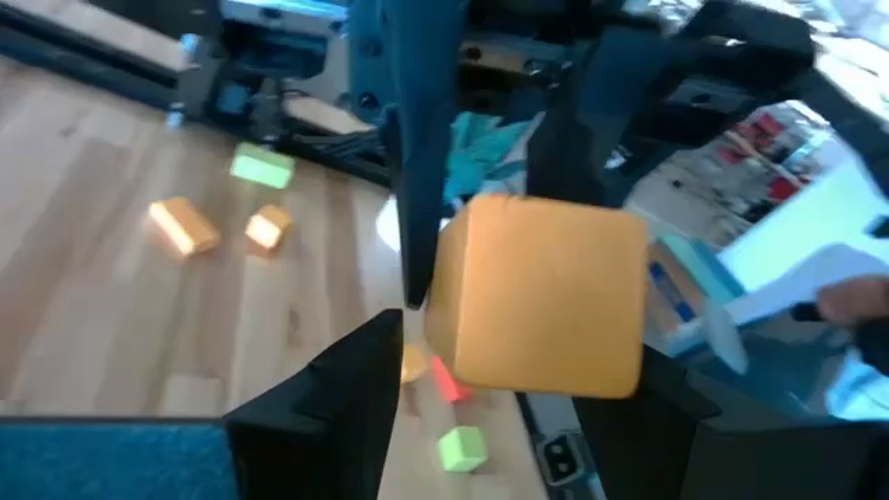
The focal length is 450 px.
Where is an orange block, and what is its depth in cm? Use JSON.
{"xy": [186, 227], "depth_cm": 43.2}
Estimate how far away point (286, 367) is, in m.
0.408
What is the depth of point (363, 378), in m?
0.070
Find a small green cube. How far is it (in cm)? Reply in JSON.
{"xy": [461, 445], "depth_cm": 41.8}
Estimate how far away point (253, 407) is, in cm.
6.2
